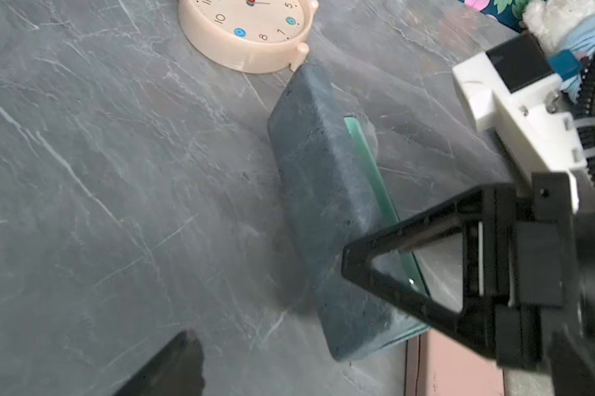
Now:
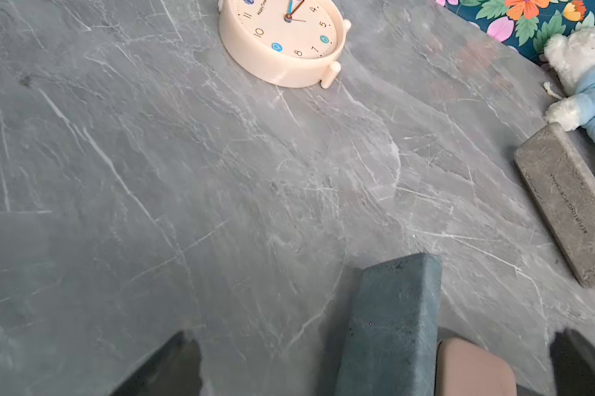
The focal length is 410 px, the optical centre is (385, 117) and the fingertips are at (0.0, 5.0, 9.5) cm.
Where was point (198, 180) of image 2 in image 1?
[163, 176]
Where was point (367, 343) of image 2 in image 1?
[346, 327]
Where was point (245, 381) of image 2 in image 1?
[223, 373]
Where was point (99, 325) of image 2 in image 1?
[66, 333]
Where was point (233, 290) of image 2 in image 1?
[206, 285]
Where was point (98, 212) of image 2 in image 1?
[58, 217]
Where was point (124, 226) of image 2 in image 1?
[87, 229]
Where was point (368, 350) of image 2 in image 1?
[347, 334]
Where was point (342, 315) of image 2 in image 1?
[320, 299]
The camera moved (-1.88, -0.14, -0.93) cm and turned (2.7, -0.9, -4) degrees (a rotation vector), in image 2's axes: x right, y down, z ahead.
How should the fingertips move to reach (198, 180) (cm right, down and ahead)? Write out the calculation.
Same point in image 1: (163, 176)
Lens distortion: small
Corrected for the turn = (163, 176) rotated by (-2.7, 0.9, 4) degrees = (166, 180)
Parallax in x = 166 − 198 = -32 px
Pixels from centre = 166 − 385 = -219 px
Depth = (focal length × move right − pixels from centre × move ahead) ÷ parallax = (410 × (-1.88) − (-219) × (-0.93)) ÷ (-32) = (-770.8 − 203.67) ÷ (-32) = -974.47 ÷ (-32) = 30.5 cm
Right of the camera ≈ -13.9 cm
Down from the camera ≈ 4.3 cm
Offset = (right, down, depth) − fingertips = (-13.9, 4.3, 30.5) − (0.0, 5.0, 9.5) = (-13.9, -0.7, 21.0) cm
Is that point where the fingertips would close? no
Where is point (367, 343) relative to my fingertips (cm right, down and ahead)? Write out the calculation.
Same point in image 1: (346, 327)
Lens distortion: small
Corrected for the turn = (346, 327) rotated by (-2.7, 0.9, 4) degrees = (336, 348)
Parallax in x = 336 − 367 = -31 px
Pixels from centre = 336 − 385 = -49 px
Depth = (focal length × move right − pixels from centre × move ahead) ÷ parallax = (410 × (-1.88) − (-49) × (-0.93)) ÷ (-31) = (-770.8 − 45.57) ÷ (-31) = -816.37 ÷ (-31) = 26.3 cm
Right of the camera ≈ -1.1 cm
Down from the camera ≈ 13.5 cm
Offset = (right, down, depth) − fingertips = (-1.1, 13.5, 26.3) − (0.0, 5.0, 9.5) = (-1.1, 8.5, 16.8) cm
Is that point where the fingertips would close? no
